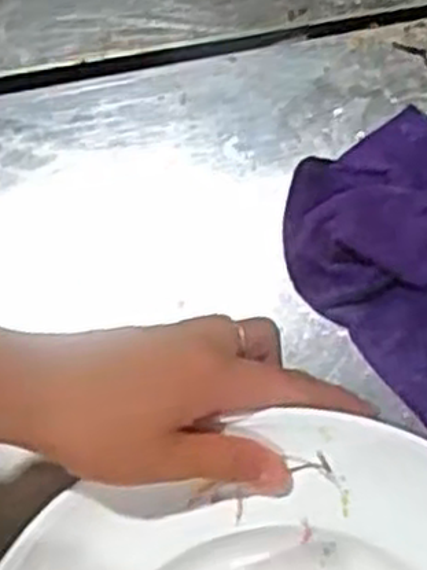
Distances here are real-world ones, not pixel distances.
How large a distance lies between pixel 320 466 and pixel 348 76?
287mm

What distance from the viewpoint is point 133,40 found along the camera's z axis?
660 millimetres

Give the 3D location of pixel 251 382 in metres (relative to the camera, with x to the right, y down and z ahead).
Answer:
(0.018, 0.044, 0.451)

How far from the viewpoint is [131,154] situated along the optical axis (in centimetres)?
64.2

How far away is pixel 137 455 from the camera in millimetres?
433

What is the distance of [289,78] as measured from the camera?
64.4 centimetres

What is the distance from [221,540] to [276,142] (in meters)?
0.268

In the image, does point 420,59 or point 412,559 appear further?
point 420,59

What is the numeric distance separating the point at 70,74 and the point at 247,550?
1.131ft

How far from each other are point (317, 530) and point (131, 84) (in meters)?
0.328

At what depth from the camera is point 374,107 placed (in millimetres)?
635

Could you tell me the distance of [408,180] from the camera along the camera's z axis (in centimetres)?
60.6

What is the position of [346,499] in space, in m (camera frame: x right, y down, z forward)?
(0.063, 0.101, 0.467)

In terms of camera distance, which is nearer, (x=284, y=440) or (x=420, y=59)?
(x=284, y=440)

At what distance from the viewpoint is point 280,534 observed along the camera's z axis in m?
0.475

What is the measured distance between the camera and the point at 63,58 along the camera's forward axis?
2.171 feet

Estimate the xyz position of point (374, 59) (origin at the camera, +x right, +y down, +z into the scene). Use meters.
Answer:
(0.107, -0.150, 0.644)

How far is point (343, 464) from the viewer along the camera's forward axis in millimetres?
464

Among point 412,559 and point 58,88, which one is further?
point 58,88

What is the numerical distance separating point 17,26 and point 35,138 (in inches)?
3.21

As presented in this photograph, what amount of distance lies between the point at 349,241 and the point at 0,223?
0.751 feet
